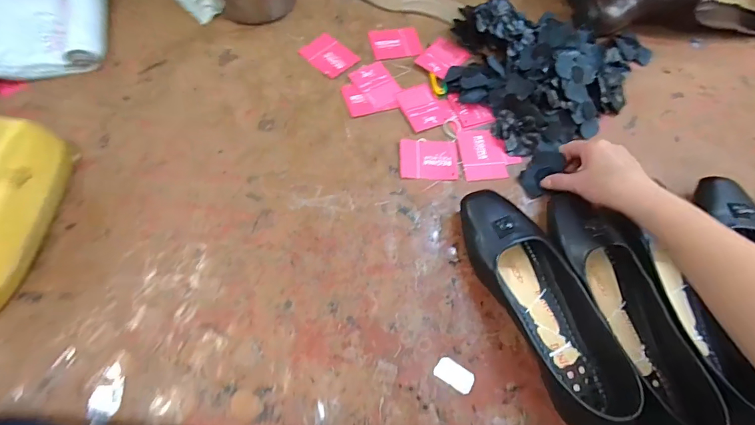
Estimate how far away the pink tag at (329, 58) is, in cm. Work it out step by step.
Opposite edges: (298, 50), (359, 60)
True size ≈ 9.0 cm
Size in pixels = √((359 − 298)² + (60 − 50)²) = 62 px
Focal length ≈ 400 px
Depth = focal length × true size / size in pixels = 400 × 9.0 / 62 = 58.1 cm
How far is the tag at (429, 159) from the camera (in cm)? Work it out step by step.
Opposite edges: (399, 157), (458, 160)
True size ≈ 7.6 cm
Size in pixels = √((458 − 399)² + (160 − 157)²) = 59 px
Depth = focal length × true size / size in pixels = 400 × 7.6 / 59 = 51.5 cm
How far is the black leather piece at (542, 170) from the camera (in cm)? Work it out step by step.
Opposite edges: (559, 150), (523, 191)
True size ≈ 6.7 cm
Size in pixels = √((559 − 523)² + (191 − 150)²) = 55 px
Depth = focal length × true size / size in pixels = 400 × 6.7 / 55 = 48.7 cm
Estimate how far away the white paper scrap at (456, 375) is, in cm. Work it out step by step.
Opposite edges: (436, 364), (472, 388)
True size ≈ 4.4 cm
Size in pixels = √((472 − 436)² + (388 − 364)²) = 43 px
Depth = focal length × true size / size in pixels = 400 × 4.4 / 43 = 40.9 cm
